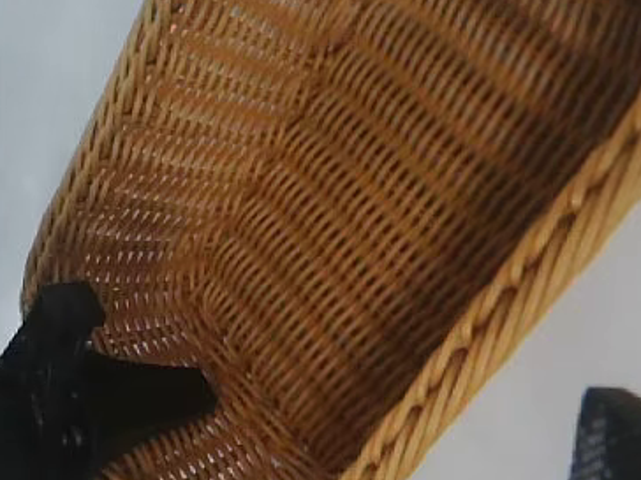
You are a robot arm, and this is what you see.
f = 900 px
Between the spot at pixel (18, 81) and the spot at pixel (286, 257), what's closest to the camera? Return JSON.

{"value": "spot at pixel (286, 257)"}

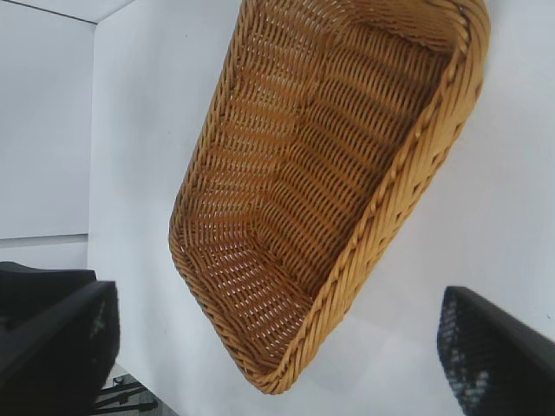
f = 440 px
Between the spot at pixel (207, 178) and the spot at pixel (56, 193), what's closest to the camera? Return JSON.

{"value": "spot at pixel (207, 178)"}

